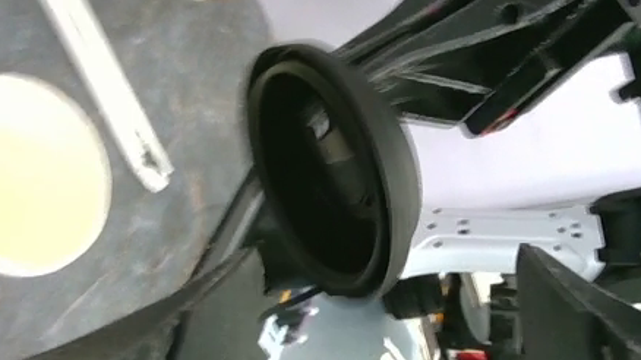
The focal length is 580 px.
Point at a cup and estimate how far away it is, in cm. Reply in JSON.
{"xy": [15, 173], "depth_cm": 24.4}
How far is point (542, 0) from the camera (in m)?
0.204
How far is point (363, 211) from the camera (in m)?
0.196
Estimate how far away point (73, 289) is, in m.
0.371
